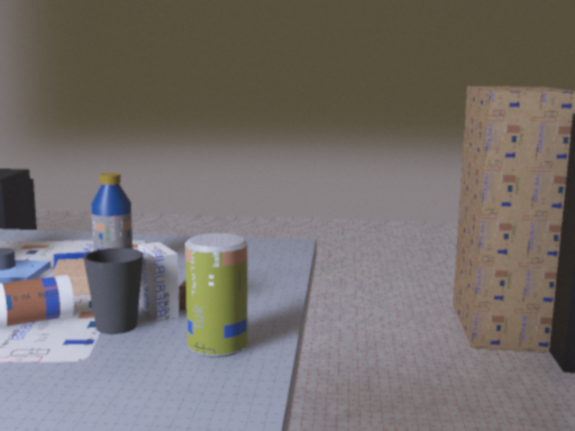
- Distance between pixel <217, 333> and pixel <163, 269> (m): 0.138
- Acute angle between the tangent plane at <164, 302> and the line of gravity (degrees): 0
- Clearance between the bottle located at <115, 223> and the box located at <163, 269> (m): 0.160
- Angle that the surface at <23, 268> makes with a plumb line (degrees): 90
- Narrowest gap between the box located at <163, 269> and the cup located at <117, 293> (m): 0.014
